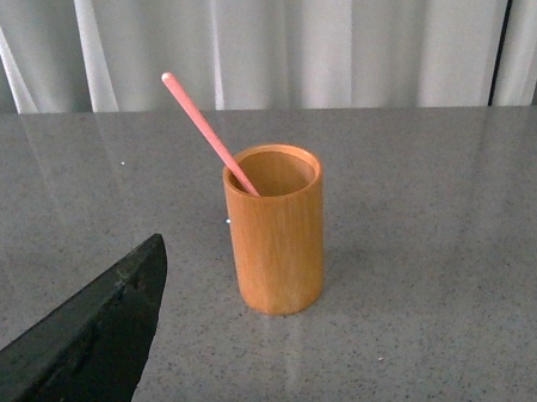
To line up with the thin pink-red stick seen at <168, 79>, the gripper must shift left.
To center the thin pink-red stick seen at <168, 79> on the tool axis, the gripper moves 10.4 centimeters left and 5.0 centimeters down.
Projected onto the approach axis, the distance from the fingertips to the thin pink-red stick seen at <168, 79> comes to 21.3 centimeters.
